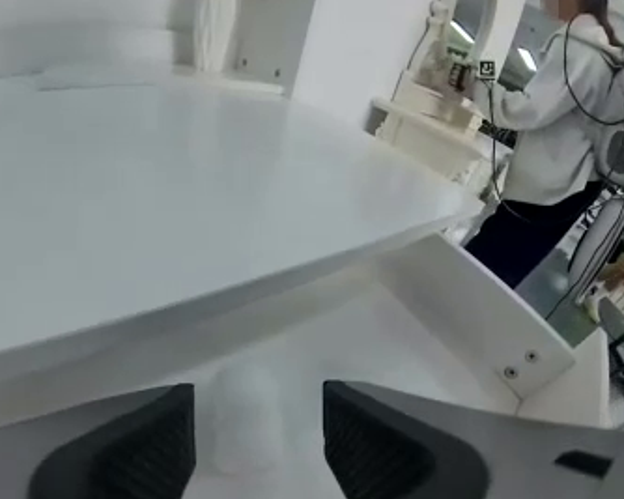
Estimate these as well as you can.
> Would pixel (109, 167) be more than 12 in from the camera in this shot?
No.
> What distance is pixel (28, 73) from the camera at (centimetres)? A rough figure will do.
About 28 cm.
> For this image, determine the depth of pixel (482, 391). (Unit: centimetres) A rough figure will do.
About 27 cm.
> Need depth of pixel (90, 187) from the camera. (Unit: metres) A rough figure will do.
About 0.12 m.
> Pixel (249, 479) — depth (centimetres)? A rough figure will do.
About 15 cm.
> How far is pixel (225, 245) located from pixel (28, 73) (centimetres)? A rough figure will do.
About 54 cm.
